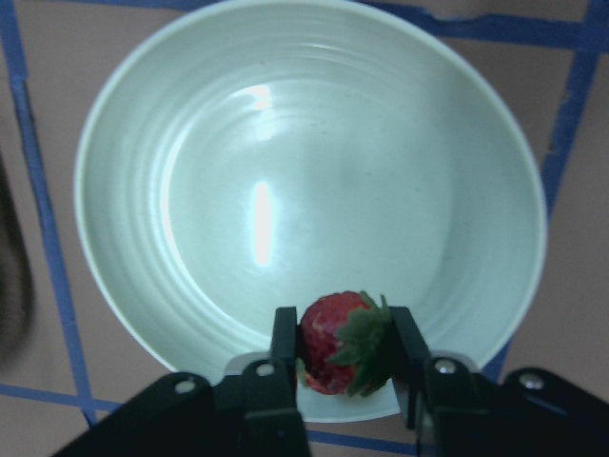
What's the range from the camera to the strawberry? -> 12.9 cm
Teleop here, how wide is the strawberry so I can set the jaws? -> 2.5 cm
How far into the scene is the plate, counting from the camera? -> 19.8 cm
